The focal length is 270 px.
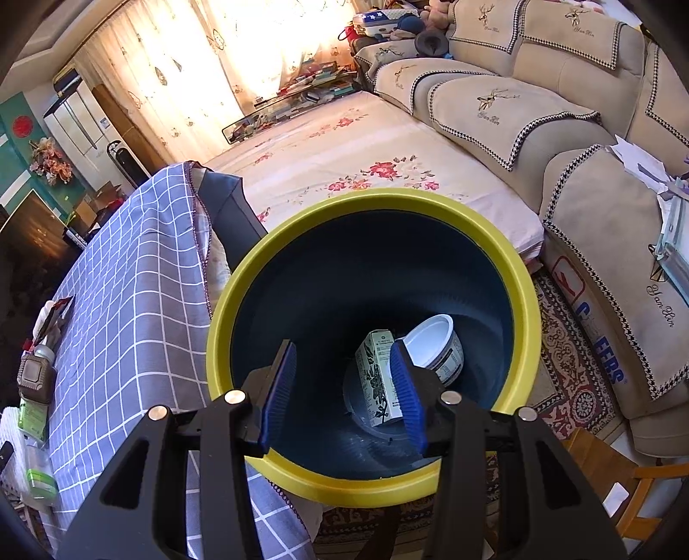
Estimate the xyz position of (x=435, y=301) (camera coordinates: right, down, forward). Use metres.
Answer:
(0.098, 0.021, 0.266)

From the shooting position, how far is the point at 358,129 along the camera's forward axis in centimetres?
135.1

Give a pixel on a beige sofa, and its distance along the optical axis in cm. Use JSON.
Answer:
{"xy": [538, 108], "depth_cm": 54.0}

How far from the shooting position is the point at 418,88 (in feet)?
3.310

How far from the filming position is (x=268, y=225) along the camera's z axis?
105.3cm

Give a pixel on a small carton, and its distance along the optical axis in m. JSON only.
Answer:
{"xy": [377, 374], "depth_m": 0.292}

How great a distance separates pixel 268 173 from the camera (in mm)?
1351

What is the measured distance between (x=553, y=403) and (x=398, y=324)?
26.65 inches

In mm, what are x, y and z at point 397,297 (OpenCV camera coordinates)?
(61, 18, 290)

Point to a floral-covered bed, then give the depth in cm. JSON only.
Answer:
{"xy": [366, 147], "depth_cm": 119.6}

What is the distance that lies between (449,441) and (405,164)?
1.126m

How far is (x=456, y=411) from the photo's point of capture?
0.068 meters

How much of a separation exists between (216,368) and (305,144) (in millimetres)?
1557

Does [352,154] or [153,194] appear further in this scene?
[352,154]

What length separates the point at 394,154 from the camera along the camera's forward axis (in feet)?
3.556

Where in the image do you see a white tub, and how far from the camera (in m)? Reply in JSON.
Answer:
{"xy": [434, 345], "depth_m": 0.258}

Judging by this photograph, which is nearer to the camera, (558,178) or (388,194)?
(388,194)

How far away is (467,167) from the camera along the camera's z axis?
2.929 feet

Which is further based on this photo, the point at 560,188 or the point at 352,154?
the point at 352,154

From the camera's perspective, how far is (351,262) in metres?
0.264

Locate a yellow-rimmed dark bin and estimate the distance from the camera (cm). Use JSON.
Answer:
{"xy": [523, 280], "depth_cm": 13.5}

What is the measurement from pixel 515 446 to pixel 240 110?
2.799 meters
